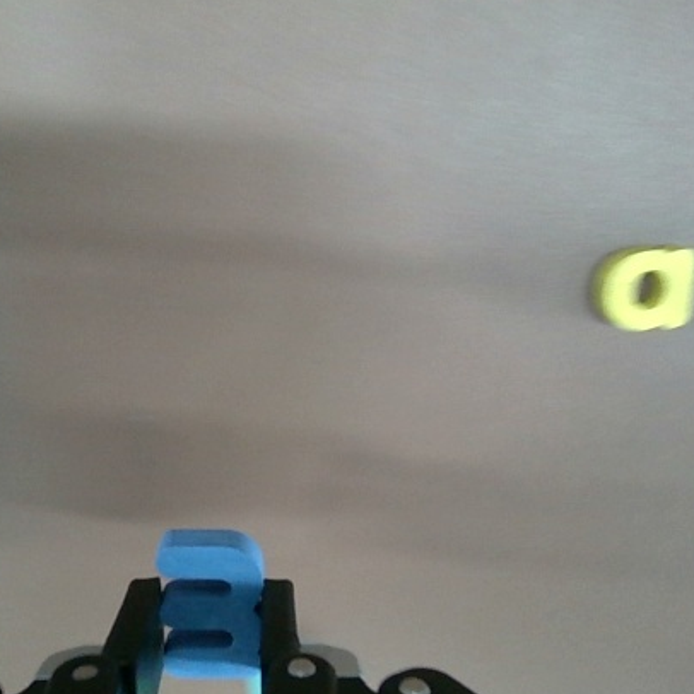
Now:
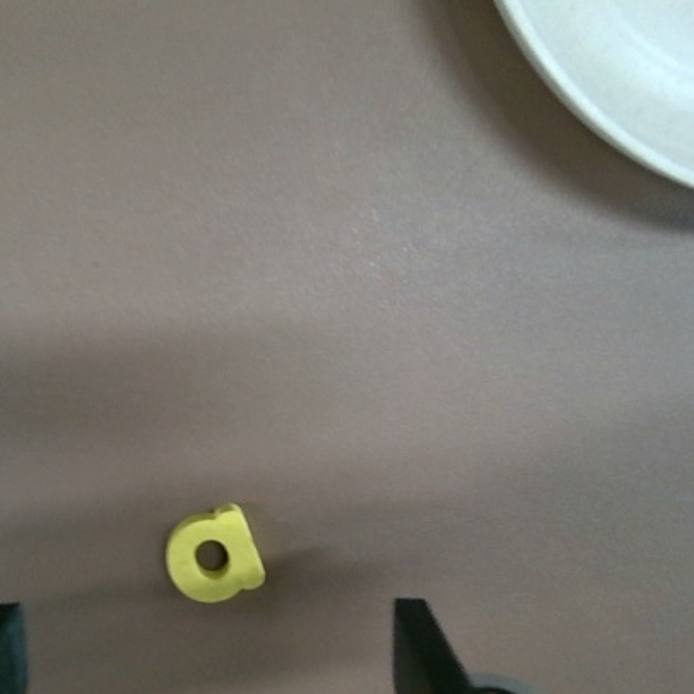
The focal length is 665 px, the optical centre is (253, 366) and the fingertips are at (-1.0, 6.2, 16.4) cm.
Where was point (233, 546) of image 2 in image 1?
[676, 281]
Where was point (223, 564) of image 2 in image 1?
[655, 298]
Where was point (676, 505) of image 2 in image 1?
out of view
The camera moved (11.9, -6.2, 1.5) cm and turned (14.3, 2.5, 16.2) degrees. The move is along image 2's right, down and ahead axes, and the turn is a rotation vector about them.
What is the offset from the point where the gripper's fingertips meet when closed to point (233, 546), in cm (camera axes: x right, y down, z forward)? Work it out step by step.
In image 1: (676, 281)
Lens distortion: small
Without the rotation = (676, 281) rotated by (-14.3, -2.5, -16.2) degrees = (613, 340)
Shift in x = 613 − 233 = 380 px
Pixels from centre = 613 − 253 = 360 px
Depth = (focal length × move right − pixels from centre × move ahead) ÷ shift = (665 × 11.9 − 360 × 1.5) ÷ 380 = (7913.5 − 540) ÷ 380 = 7373.5 ÷ 380 = 19.4 cm
Right of the camera = (x − centre x) × depth ÷ focal length = (233 − 253) × 19.4 ÷ 665 = -0.6 cm
Down from the camera = (y − centre y) × depth ÷ focal length = (546 − 366) × 19.4 ÷ 665 = 5.3 cm
Offset = (right, down, depth) − fingertips = (-0.6, 5.3, 19.4) − (-1.0, 6.2, 16.4) = (0.4, -0.9, 3.0) cm
If I closed now, would that point be between the fingertips? no
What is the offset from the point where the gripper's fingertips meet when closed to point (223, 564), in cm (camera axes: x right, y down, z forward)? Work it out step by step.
In image 1: (655, 298)
Lens distortion: small
Without the rotation = (655, 298) rotated by (-14.3, -2.5, -16.2) degrees = (601, 360)
Shift in x = 601 − 223 = 378 px
Pixels from centre = 601 − 253 = 348 px
Depth = (focal length × move right − pixels from centre × move ahead) ÷ shift = (665 × 11.9 − 348 × 1.5) ÷ 378 = (7913.5 − 522) ÷ 378 = 7391.5 ÷ 378 = 19.6 cm
Right of the camera = (x − centre x) × depth ÷ focal length = (223 − 253) × 19.6 ÷ 665 = -0.9 cm
Down from the camera = (y − centre y) × depth ÷ focal length = (564 − 366) × 19.6 ÷ 665 = 5.8 cm
Offset = (right, down, depth) − fingertips = (-0.9, 5.8, 19.6) − (-1.0, 6.2, 16.4) = (0.1, -0.4, 3.2) cm
If I closed now, would that point be between the fingertips? no
